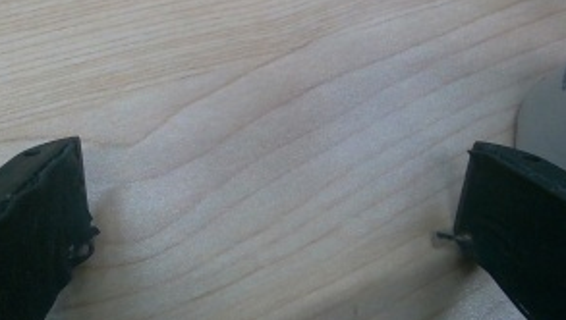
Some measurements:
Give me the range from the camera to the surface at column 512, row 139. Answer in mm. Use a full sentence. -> Looking through the camera, the surface at column 512, row 139 is about 116 millimetres away.
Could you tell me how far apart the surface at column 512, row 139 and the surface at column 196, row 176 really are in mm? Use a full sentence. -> distance from the surface at column 512, row 139 to the surface at column 196, row 176 is roughly 83 millimetres
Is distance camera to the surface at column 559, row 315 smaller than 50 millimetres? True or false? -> false
